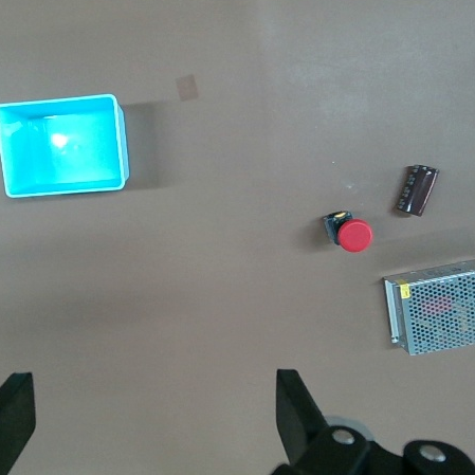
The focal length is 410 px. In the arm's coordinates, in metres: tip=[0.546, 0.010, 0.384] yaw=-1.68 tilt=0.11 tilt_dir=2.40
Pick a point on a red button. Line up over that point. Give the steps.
Red button: at (354, 236)
Where the gripper would land: (194, 219)
Error right in the image ≈ 0.187 m
Error up in the image ≈ -0.010 m
Image right, in the arm's axes = (cos(yaw), sin(yaw)) = (cos(-1.68), sin(-1.68)) = (-0.109, -0.994)
Image up, in the arm's axes = (-sin(yaw), cos(yaw)) = (0.994, -0.109)
Move = error right × image right + error up × image up = 0.187 × (-0.109, -0.994) + (-0.010) × (0.994, -0.109) = (-0.030, -0.185) m
Target = tip + move = (0.546, 0.010) + (-0.030, -0.185) = (0.516, -0.175) m
Length of the move = √((-0.030)² + (-0.185)²) = 0.187 m
Lined up already (within 0.02 m)? 0.187 ≥ 0.02, so no
